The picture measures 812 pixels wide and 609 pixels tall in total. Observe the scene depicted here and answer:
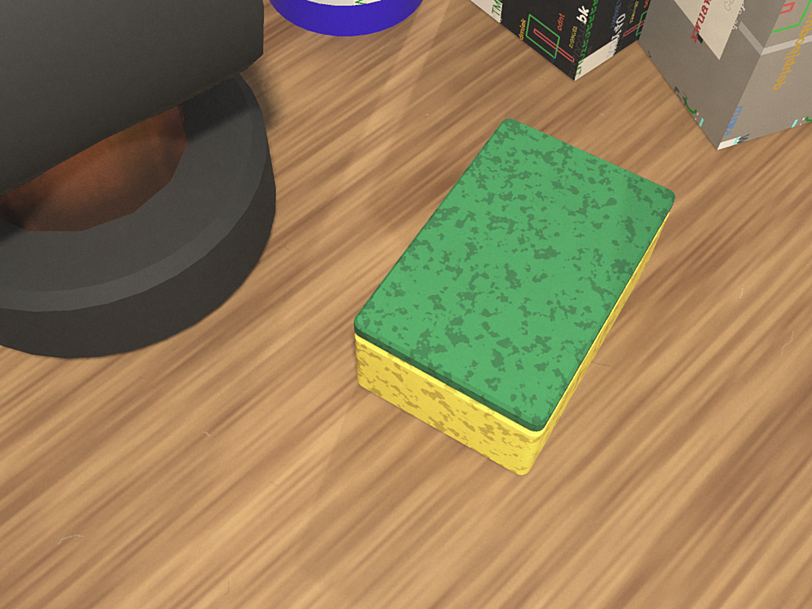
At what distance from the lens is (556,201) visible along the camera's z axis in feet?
0.865

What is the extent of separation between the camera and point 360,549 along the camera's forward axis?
24.7 centimetres

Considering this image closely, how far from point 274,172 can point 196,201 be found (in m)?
0.056

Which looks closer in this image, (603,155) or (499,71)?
(603,155)

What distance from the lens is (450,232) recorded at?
25.7cm

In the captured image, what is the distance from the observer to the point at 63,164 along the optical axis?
0.773 feet

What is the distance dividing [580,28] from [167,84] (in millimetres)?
160

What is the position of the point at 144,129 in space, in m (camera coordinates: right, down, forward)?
(-0.071, -0.048, 0.246)

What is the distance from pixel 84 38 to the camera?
20.1 centimetres

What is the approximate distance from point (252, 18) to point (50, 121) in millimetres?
55

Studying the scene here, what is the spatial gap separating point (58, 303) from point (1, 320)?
2.1 centimetres

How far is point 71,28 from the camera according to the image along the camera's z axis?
19.8 centimetres

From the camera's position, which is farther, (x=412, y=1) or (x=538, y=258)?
(x=412, y=1)

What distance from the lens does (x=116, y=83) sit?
212mm

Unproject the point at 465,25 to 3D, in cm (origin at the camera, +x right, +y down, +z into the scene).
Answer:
(2.3, -11.0, 35.6)

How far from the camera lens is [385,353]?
24.5 centimetres

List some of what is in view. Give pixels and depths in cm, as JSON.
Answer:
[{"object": "sponge", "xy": [509, 292], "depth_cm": 24.7}]

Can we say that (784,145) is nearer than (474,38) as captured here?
Yes
